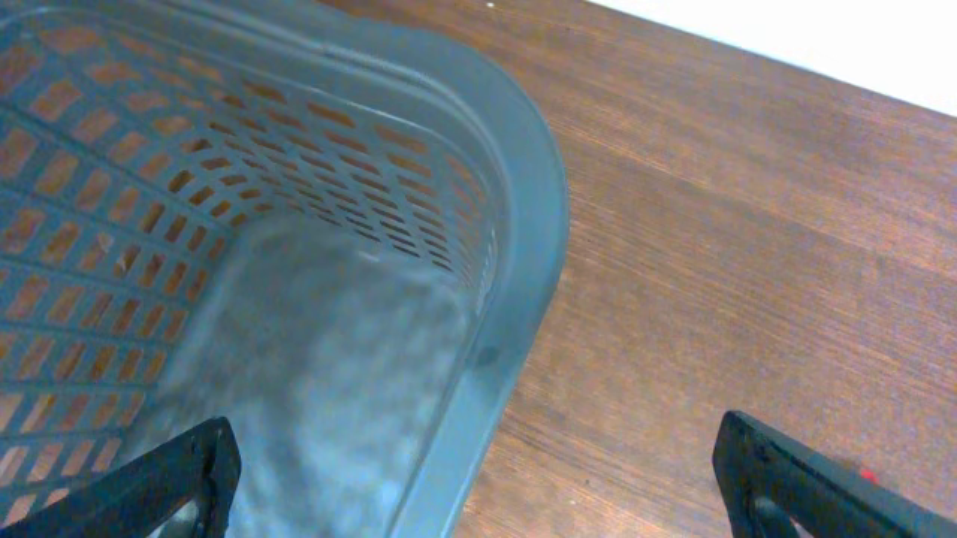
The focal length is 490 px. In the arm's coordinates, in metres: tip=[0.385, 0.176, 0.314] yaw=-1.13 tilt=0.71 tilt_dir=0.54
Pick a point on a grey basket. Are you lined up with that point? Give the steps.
Grey basket: pixel (271, 151)
Going straight down, the gripper lands at: (488, 429)
Gap right in the picture ≈ -0.143 m
Gap up in the picture ≈ 0.154 m
Picture right, in the arm's axes = (cos(yaw), sin(yaw)) = (cos(-1.13), sin(-1.13)) = (0.427, -0.904)
Picture up, in the arm's axes = (-sin(yaw), cos(yaw)) = (0.904, 0.427)
Move = gap right · picture right + gap up · picture up = -0.143 · (0.427, -0.904) + 0.154 · (0.904, 0.427) = (0.078, 0.195) m
New position = tip + move = (0.385, 0.176) + (0.078, 0.195) = (0.463, 0.371) m
Length of the move = √(0.078² + 0.195²) = 0.210 m
Lined up (within 0.02 m)? 0.210 ≥ 0.02, so no
